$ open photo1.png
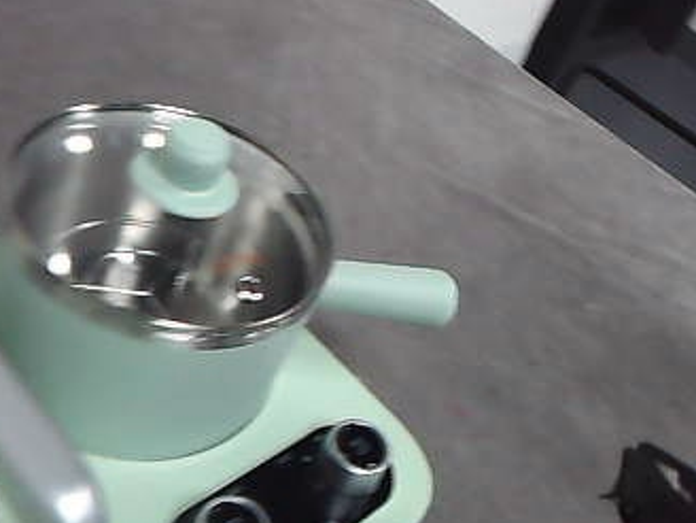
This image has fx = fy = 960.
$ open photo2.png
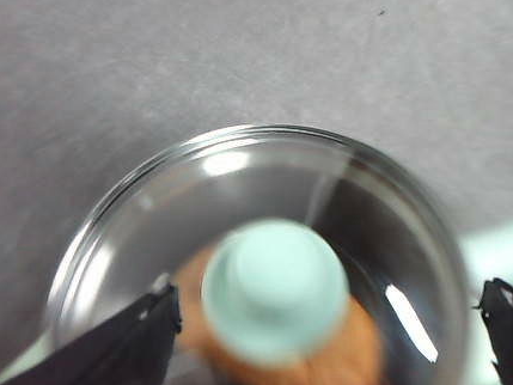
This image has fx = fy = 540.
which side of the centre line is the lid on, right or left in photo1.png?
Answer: Left.
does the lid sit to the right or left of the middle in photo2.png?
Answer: Right.
